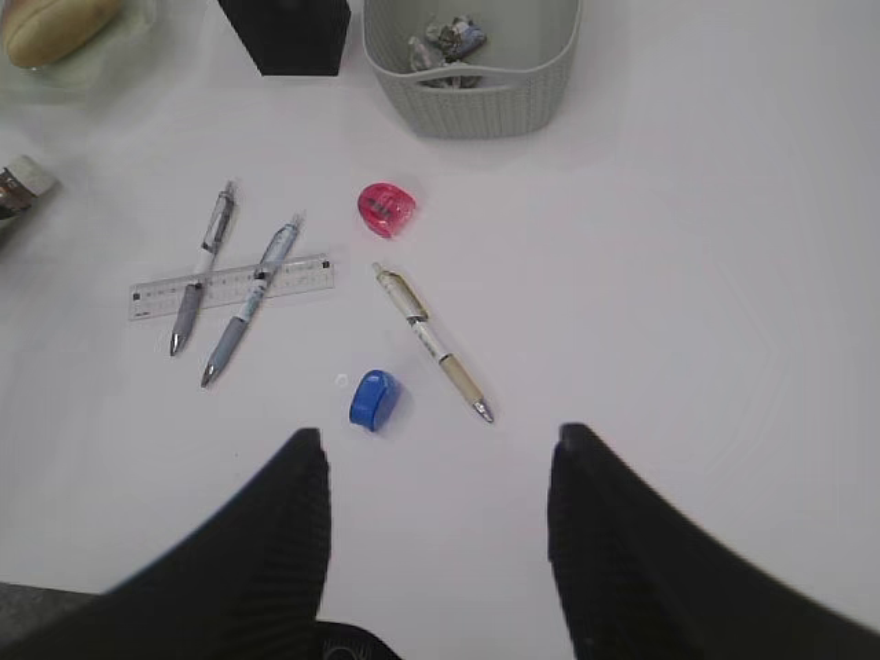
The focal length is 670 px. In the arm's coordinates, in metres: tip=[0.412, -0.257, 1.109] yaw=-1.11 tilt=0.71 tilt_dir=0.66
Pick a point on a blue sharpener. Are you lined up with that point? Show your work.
Blue sharpener: pixel (377, 392)
Going straight down, the gripper lands at: (513, 478)
Gap right in the picture ≈ -0.085 m
Gap up in the picture ≈ 0.056 m
Picture right, in the arm's axes = (cos(yaw), sin(yaw)) = (cos(-1.11), sin(-1.11)) = (0.445, -0.896)
Picture up, in the arm's axes = (-sin(yaw), cos(yaw)) = (0.896, 0.445)
Move = gap right × picture right + gap up × picture up = -0.085 × (0.445, -0.896) + 0.056 × (0.896, 0.445) = (0.012, 0.101) m
Goal = tip + move = (0.412, -0.257) + (0.012, 0.101) = (0.424, -0.156) m
Length of the move = √(0.012² + 0.101²) = 0.102 m
Lined up (within 0.02 m)? 0.102 ≥ 0.02, so no
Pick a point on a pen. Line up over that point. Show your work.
Pen: pixel (392, 282)
Going straight down, the gripper lands at: (513, 478)
Gap right in the picture ≈ -0.083 m
Gap up in the picture ≈ 0.142 m
Picture right, in the arm's axes = (cos(yaw), sin(yaw)) = (cos(-1.11), sin(-1.11)) = (0.445, -0.896)
Picture up, in the arm's axes = (-sin(yaw), cos(yaw)) = (0.896, 0.445)
Move = gap right × picture right + gap up × picture up = -0.083 × (0.445, -0.896) + 0.142 × (0.896, 0.445) = (0.090, 0.138) m
Goal = tip + move = (0.412, -0.257) + (0.090, 0.138) = (0.502, -0.119) m
Length of the move = √(0.090² + 0.138²) = 0.165 m
Lined up before moving (within 0.02 m)? 0.165 ≥ 0.02, so no
